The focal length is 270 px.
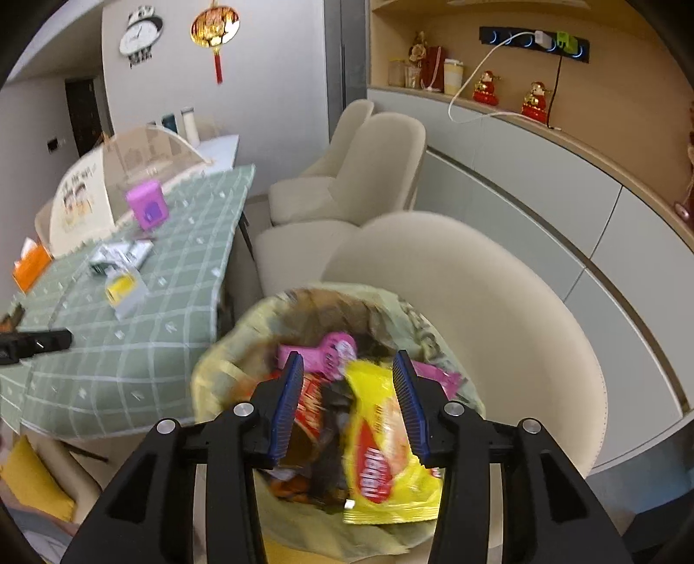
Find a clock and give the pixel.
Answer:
(140, 37)

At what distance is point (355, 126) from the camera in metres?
1.064

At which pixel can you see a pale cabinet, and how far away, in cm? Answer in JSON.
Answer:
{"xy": [541, 182], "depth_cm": 44.4}

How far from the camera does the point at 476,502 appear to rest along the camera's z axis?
0.041 m

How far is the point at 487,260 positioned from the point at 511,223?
497mm

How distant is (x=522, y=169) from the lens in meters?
0.486

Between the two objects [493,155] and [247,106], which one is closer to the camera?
[493,155]

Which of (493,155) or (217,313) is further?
(493,155)

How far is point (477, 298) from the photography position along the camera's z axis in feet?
0.676

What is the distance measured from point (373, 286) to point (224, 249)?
10.22 inches

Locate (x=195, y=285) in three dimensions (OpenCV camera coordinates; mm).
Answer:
(-216, -9, 339)

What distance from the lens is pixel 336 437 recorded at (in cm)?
17.0

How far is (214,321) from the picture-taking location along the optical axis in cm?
30.4

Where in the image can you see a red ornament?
(216, 33)

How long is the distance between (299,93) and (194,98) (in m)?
0.835

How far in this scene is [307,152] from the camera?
2.047 metres

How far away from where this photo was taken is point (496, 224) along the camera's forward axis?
2.059 ft

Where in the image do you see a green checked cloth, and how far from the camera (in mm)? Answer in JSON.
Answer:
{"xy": [143, 347], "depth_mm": 264}

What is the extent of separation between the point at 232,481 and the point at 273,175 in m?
2.391

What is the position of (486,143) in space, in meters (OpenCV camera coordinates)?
(0.370, -0.392, 0.560)

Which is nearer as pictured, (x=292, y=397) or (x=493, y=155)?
(x=292, y=397)
